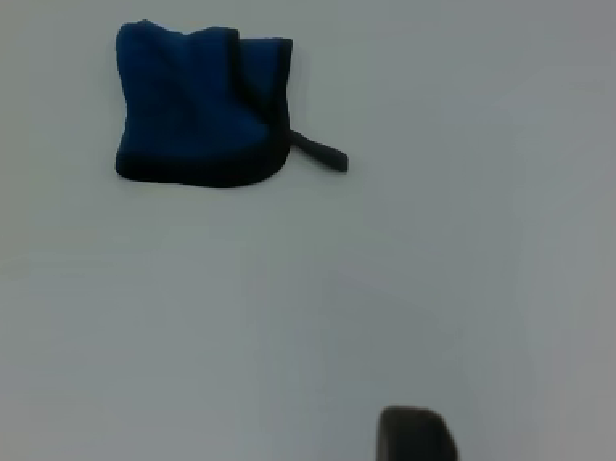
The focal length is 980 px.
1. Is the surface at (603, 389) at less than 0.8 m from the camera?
Yep.
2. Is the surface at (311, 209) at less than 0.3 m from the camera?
Nope.
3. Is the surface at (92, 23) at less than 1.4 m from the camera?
Yep.
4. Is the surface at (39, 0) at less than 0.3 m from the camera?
Nope.
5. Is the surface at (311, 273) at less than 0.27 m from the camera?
Nope.
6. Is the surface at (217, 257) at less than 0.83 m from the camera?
Yep.
